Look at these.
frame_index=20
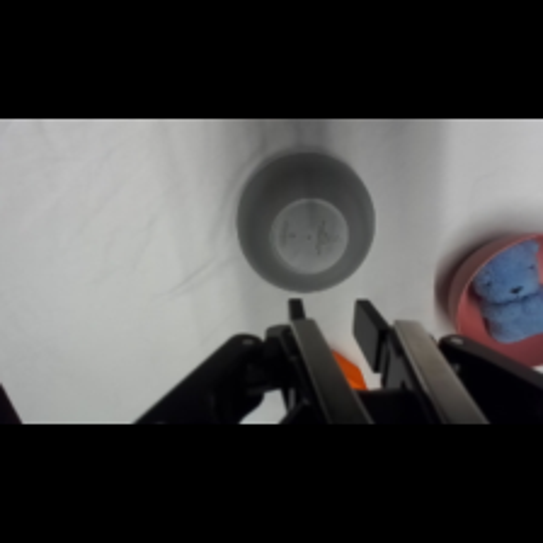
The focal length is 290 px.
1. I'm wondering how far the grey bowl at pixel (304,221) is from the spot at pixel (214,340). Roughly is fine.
23 cm.
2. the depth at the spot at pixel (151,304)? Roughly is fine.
42 cm.
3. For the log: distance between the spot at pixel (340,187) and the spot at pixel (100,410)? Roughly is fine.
51 cm.
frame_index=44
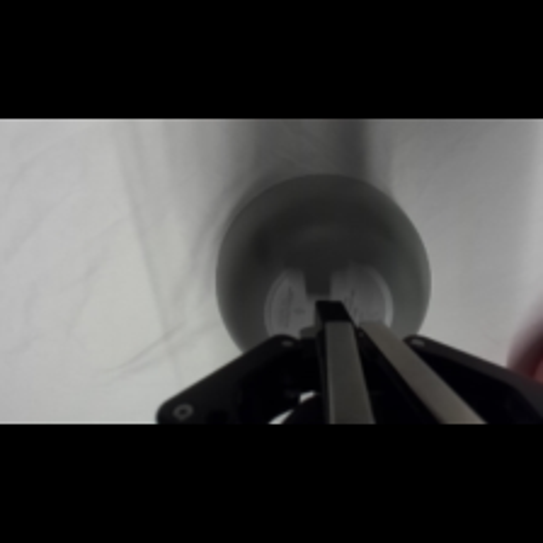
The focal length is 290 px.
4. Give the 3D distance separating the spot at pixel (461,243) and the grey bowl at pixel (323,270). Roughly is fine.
14 cm.
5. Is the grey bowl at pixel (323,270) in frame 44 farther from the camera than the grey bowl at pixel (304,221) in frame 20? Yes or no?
No.
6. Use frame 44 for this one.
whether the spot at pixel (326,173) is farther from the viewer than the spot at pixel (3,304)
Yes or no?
No.
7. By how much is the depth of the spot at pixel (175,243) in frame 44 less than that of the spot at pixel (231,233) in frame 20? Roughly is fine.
14 cm.
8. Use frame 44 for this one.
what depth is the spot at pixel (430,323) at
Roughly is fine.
26 cm.
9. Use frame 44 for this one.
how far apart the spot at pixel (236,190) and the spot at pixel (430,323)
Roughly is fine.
21 cm.
